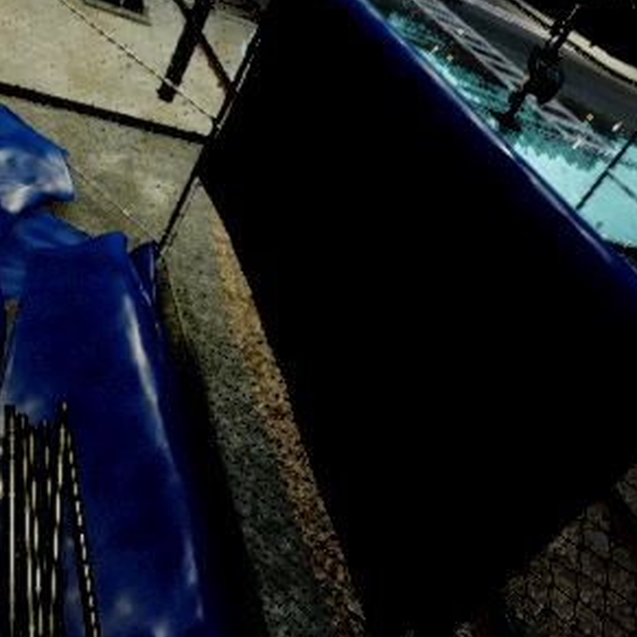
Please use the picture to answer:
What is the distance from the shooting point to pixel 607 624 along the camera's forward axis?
19.0ft

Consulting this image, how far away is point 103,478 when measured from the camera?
4595mm

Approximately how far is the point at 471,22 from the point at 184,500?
2920 cm

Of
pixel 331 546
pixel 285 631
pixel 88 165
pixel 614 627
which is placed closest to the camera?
pixel 285 631

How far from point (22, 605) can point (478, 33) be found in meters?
28.3

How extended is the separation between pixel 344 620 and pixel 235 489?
1114mm

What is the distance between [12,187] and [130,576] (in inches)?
140

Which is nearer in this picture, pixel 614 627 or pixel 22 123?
pixel 614 627

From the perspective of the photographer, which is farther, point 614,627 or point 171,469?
point 614,627

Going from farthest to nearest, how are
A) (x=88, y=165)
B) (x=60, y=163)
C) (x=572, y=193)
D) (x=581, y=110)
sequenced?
1. (x=581, y=110)
2. (x=572, y=193)
3. (x=88, y=165)
4. (x=60, y=163)

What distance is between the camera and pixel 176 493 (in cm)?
457

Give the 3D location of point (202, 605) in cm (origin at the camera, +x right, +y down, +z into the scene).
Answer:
(-66, 158, 423)

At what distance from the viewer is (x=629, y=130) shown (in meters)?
26.2

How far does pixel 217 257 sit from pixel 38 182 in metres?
1.86

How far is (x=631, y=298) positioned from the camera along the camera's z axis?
245cm

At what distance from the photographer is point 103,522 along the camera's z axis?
444cm

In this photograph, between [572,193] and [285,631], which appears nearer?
[285,631]

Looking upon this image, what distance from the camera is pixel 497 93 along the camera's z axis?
66.6 ft

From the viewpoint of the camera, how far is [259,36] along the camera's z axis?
528cm

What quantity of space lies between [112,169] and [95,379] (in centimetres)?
328

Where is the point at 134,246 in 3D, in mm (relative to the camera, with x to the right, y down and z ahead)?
(-1765, -729, 6649)

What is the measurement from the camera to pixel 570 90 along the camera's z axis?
26982 mm

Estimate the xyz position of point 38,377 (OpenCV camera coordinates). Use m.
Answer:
(-1.95, 0.37, 4.95)
